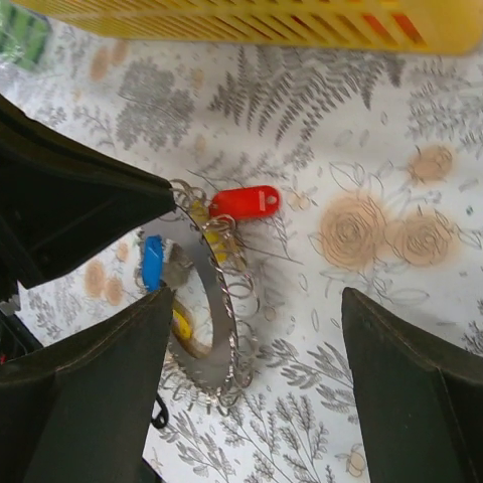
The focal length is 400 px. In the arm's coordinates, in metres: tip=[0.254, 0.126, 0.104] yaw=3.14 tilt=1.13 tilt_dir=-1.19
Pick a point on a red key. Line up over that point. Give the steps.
Red key: at (257, 201)
Going straight down, the gripper lands at: (363, 296)
Gap right in the picture ≈ -0.066 m
Gap up in the picture ≈ 0.062 m
Picture right, in the arm's axes = (cos(yaw), sin(yaw)) = (cos(3.14), sin(3.14)) = (-1.000, 0.002)
Picture up, in the arm's axes = (-sin(yaw), cos(yaw)) = (-0.002, -1.000)
Move = gap right × picture right + gap up × picture up = -0.066 × (-1.000, 0.002) + 0.062 × (-0.002, -1.000) = (0.066, -0.062) m
New position = tip + move = (0.254, 0.126) + (0.066, -0.062) = (0.320, 0.064) m
Distance to move = √(0.066² + (-0.062)²) = 0.091 m
Lined up before moving (within 0.02 m)? 0.091 ≥ 0.02, so no
